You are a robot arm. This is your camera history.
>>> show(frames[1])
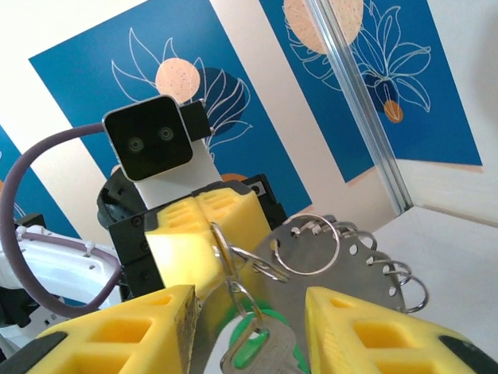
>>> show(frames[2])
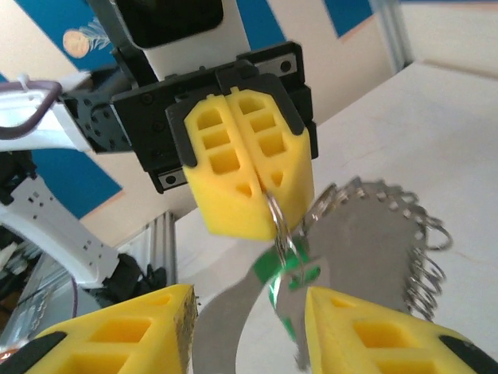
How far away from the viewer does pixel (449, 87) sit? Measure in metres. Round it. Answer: The distance from the camera to pixel (449, 87) comes out to 0.61 m.
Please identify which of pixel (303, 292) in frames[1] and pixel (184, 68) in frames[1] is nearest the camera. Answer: Measured from the camera, the closer of pixel (303, 292) in frames[1] and pixel (184, 68) in frames[1] is pixel (303, 292) in frames[1].
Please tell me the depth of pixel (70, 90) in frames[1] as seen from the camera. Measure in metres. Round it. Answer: Pixel (70, 90) in frames[1] sits 0.68 m from the camera.
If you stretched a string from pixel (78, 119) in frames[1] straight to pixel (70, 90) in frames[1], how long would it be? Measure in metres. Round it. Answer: The distance of pixel (78, 119) in frames[1] from pixel (70, 90) in frames[1] is about 0.06 m.
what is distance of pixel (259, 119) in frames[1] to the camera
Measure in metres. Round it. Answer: Pixel (259, 119) in frames[1] has a depth from the camera of 0.78 m.
